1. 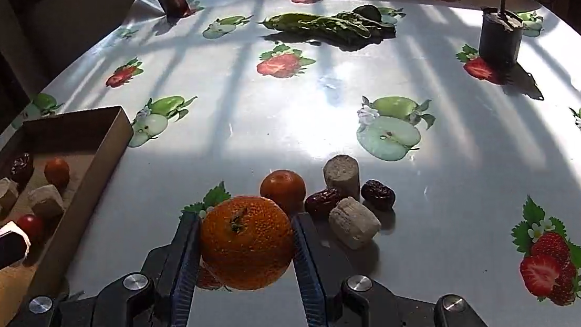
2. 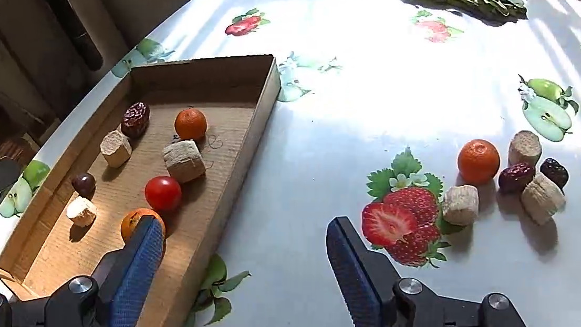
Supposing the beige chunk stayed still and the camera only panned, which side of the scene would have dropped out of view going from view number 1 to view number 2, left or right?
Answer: Left.
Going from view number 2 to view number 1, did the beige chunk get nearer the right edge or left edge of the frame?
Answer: Right edge.
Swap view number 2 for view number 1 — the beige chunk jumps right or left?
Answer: Right.
